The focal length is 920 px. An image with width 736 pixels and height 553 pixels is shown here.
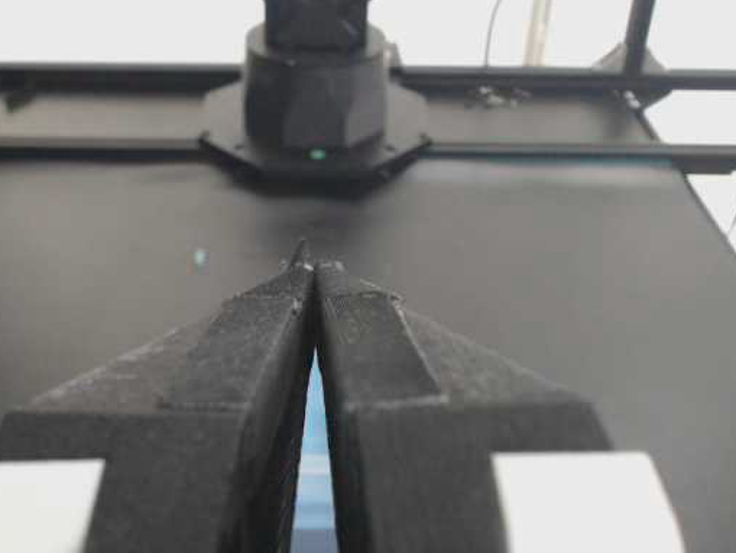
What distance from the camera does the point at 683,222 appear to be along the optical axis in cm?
74.2

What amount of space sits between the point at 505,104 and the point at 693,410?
466mm

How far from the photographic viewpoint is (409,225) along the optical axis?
2.363 feet

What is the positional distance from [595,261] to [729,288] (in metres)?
0.09

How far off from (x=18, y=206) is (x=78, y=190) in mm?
51

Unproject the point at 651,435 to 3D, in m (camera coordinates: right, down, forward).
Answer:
(0.159, 0.089, 0.526)

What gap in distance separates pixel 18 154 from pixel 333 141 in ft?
0.92

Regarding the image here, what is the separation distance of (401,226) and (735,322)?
0.25 m

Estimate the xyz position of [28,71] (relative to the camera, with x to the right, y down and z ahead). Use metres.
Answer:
(-0.357, -0.215, 0.946)

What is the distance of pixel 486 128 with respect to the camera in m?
0.88

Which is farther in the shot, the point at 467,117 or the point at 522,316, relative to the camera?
the point at 467,117

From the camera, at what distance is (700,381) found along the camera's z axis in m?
0.57

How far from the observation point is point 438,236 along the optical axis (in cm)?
70.6

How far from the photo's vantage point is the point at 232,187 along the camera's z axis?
765 millimetres

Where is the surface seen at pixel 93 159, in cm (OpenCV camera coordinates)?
(-24.2, -10.3, 80.1)

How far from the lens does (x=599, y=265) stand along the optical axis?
0.68 metres

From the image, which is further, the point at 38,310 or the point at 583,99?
the point at 583,99

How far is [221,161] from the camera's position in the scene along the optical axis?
800 millimetres

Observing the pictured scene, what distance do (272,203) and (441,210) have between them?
0.14 m

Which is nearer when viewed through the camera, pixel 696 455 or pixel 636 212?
pixel 696 455

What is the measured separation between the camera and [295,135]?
0.77 meters
